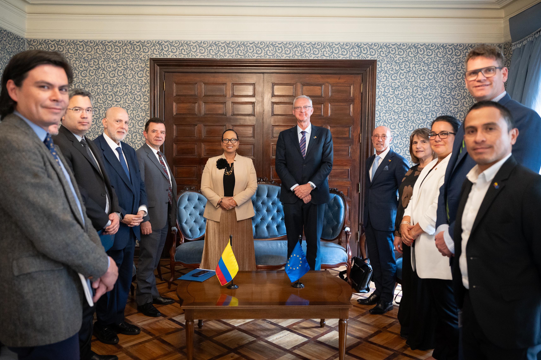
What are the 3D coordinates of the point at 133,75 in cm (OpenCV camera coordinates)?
(-179, -136, 488)

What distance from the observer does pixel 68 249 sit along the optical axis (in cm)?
123

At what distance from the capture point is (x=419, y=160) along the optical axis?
2992 millimetres

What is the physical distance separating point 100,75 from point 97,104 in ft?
1.24

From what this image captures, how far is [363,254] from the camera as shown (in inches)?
161

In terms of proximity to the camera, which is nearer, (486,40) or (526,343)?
(526,343)

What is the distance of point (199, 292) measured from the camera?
2.62 metres

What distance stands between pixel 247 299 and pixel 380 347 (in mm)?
1086

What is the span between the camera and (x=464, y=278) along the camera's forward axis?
5.43 feet

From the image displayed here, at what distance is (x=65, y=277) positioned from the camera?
1289mm

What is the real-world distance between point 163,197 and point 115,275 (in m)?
2.06

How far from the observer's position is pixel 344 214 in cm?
438

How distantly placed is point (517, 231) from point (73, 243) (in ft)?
5.15

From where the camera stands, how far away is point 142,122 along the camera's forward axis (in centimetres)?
491

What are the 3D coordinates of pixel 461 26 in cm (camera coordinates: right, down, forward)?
(247, -198, 495)

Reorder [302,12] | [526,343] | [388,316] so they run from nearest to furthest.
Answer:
[526,343]
[388,316]
[302,12]

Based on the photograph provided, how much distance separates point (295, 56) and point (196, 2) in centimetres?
143

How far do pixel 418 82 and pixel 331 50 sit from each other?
1223 millimetres

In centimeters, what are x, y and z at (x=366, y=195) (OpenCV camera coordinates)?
(92, 14, 369)

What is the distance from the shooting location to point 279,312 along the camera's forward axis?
2.41 metres

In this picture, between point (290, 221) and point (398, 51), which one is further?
point (398, 51)

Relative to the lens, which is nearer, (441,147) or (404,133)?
(441,147)

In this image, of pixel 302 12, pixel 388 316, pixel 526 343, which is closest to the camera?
pixel 526 343
